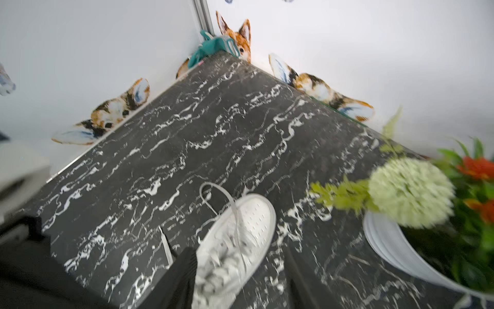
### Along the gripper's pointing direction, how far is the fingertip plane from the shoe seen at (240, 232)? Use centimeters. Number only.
12.3

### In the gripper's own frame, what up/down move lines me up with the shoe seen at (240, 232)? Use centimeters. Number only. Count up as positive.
-12.5

